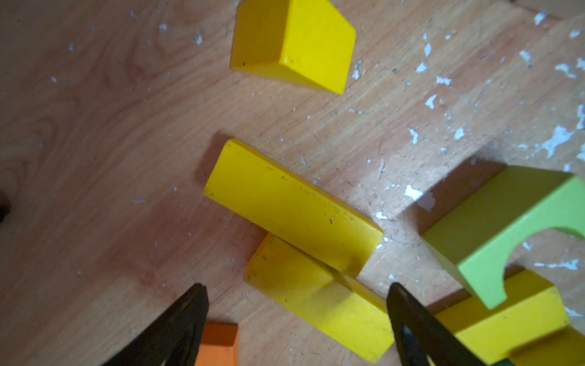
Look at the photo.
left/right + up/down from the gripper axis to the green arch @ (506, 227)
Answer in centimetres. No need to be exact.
9 centimeters to the right and 3 centimeters up
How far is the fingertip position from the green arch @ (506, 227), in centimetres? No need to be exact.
10 centimeters
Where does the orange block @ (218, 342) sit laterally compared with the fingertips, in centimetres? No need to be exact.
4 centimeters to the left
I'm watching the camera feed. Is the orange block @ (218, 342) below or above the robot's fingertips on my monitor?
below
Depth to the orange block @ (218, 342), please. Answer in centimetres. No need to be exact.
12 centimeters
